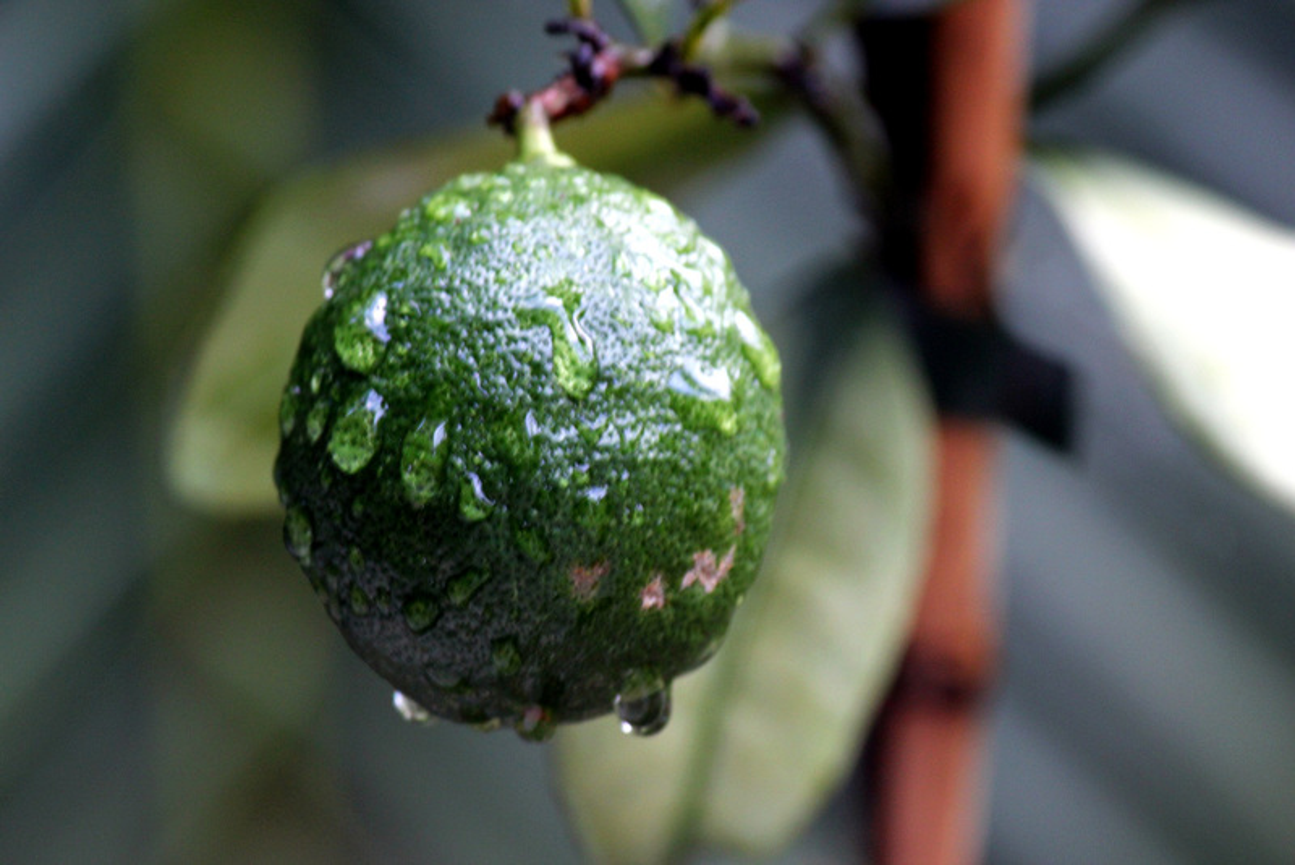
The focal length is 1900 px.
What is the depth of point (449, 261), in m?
0.136
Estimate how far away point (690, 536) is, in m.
0.135
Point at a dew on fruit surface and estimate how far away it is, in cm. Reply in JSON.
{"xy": [564, 342], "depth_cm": 13.3}
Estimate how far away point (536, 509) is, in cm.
13.2
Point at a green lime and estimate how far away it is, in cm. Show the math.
Location: (533, 447)
Endpoints: (518, 729), (552, 161)
Span in pixels = √((552 - 518)² + (729 - 161)²) = 569 px
Real span ≈ 4.0 cm
Distance = focal length × real span / span in pixels = 1900 × 4.0 / 569 = 13.4 cm
